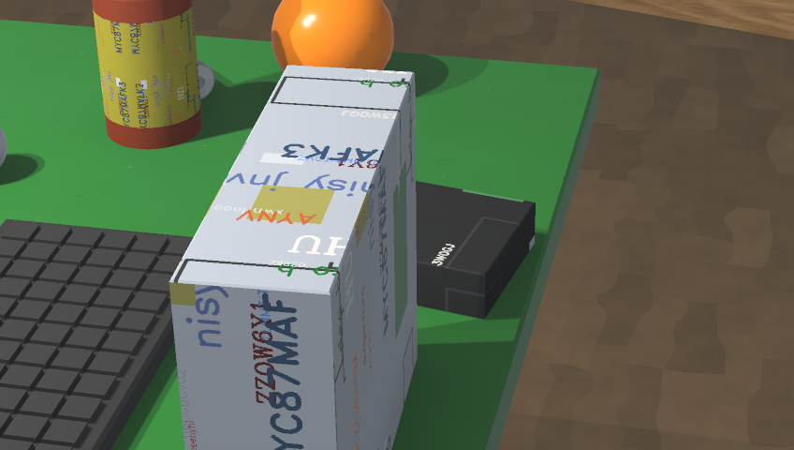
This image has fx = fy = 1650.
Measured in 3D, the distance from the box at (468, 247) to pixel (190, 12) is 10.4 inches.
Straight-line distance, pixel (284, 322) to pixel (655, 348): 72.0 inches.
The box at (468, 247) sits 34.6 inches from the camera.
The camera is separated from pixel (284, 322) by 23.7 inches.
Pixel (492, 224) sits 35.4 inches from the camera.
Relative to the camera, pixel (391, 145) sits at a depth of 27.9 inches.
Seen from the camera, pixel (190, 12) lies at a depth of 40.4 inches.
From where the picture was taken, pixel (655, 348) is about 93.6 inches away.
